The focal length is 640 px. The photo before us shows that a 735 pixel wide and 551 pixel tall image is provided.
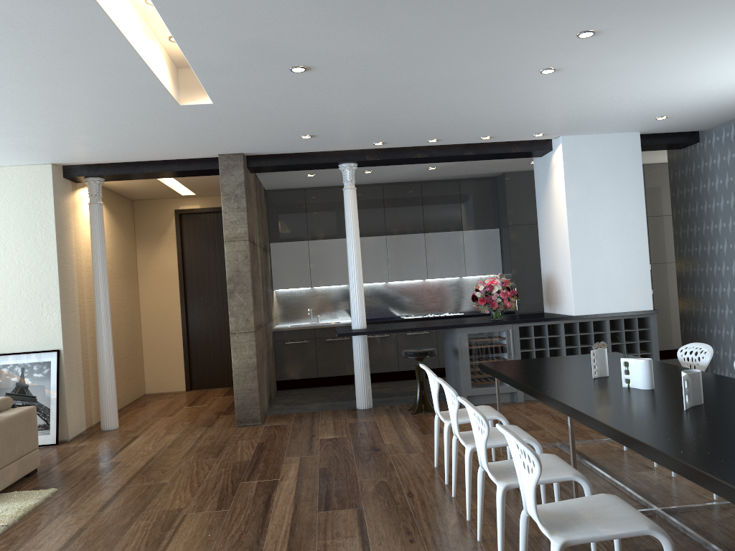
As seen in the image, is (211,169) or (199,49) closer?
(199,49)

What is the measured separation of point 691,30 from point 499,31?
4.40ft

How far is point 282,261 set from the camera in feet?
31.8

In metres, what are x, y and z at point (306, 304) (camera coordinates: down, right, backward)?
(0.46, -0.96, -10.08)

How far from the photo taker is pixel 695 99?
19.8 feet

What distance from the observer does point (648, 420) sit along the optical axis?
2980 millimetres

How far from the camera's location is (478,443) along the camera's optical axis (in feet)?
11.1

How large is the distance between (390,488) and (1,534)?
258 cm

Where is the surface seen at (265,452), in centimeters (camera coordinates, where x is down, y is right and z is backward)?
(161, -93, -578)

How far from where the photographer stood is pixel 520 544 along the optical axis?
9.22 ft

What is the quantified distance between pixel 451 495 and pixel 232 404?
4732 millimetres

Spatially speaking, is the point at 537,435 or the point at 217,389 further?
the point at 217,389

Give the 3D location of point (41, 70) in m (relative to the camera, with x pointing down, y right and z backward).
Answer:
(-1.34, -2.13, -4.15)

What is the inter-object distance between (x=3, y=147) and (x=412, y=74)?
4.03m

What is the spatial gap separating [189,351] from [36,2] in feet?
23.8

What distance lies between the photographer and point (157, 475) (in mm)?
5272

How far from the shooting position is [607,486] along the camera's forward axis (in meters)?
4.25

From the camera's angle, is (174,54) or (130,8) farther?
(174,54)

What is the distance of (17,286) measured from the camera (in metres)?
6.83

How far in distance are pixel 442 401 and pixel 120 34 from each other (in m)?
5.41

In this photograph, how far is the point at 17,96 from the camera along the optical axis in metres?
4.63

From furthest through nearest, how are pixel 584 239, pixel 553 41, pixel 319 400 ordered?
pixel 319 400, pixel 584 239, pixel 553 41

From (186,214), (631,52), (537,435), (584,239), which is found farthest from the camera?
(186,214)
